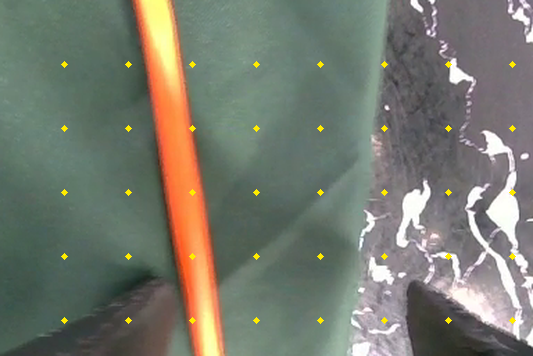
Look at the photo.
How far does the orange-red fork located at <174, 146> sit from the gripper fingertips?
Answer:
Something like 0.049 m.
